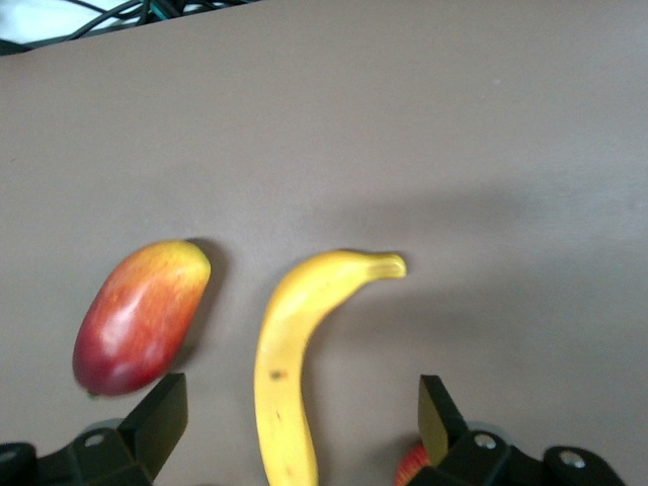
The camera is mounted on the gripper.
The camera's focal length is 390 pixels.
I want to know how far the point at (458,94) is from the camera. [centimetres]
27.9 centimetres or so.
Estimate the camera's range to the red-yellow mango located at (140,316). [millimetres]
244 millimetres, roughly.
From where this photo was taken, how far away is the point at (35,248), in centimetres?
Estimated at 30.6 centimetres.
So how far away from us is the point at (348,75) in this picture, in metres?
0.285 metres.
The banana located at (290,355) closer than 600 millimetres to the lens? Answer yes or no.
Yes
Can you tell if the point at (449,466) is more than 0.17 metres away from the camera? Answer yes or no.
No
